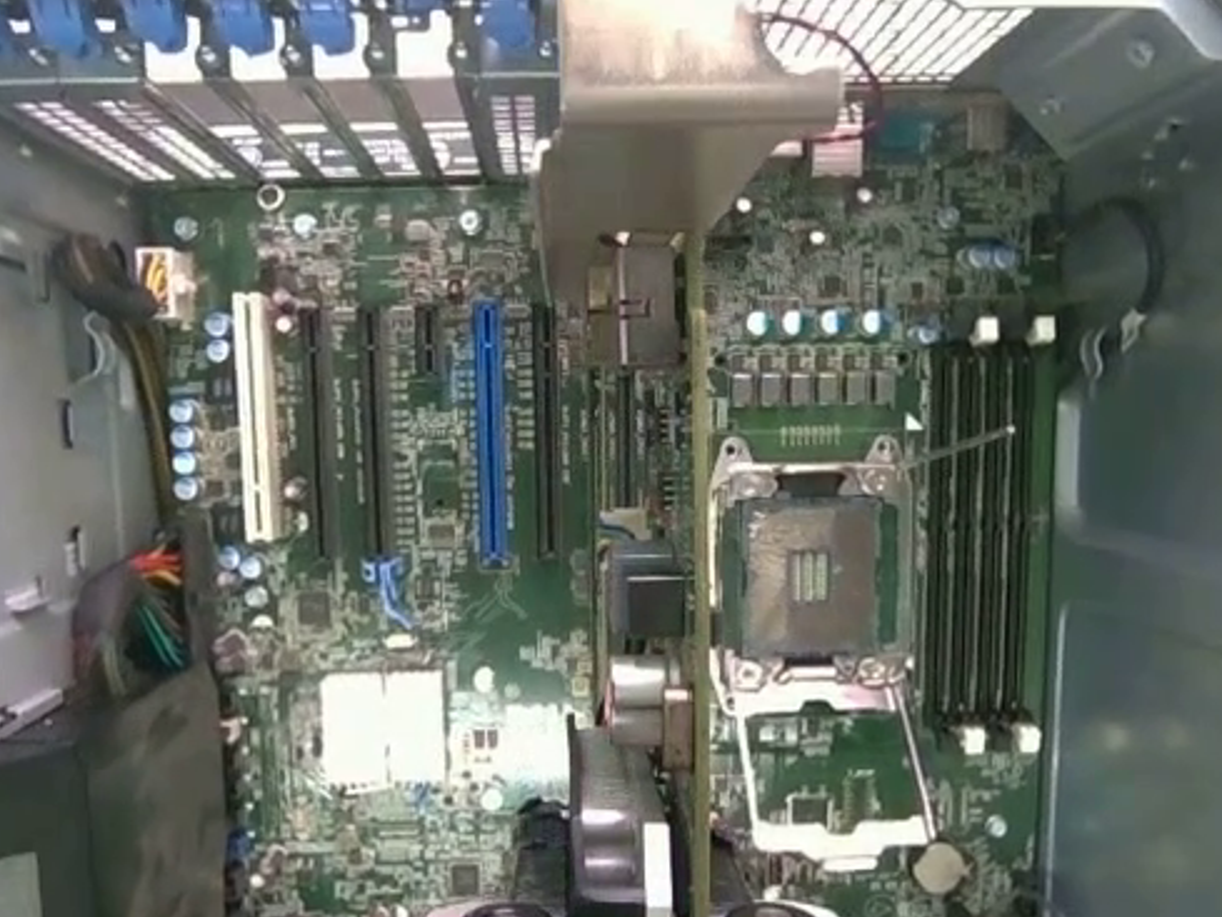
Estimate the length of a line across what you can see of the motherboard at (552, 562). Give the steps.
True size ≈ 30.2 cm
Edge pixels: (221, 591), (1045, 520)
Size in the image = √((1045 - 221)² + (591 - 520)²) = 827 px
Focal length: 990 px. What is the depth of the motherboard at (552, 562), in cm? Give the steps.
Distance = focal length · true size / size in the image = 990 · 30.2 / 827 = 36.2 cm
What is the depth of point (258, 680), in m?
0.363
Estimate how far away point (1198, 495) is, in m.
0.276
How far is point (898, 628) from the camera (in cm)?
36.4
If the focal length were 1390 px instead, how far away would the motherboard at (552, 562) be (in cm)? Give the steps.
Distance = focal length · true size / size in the image = 1390 · 30.2 / 827 = 50.8 cm
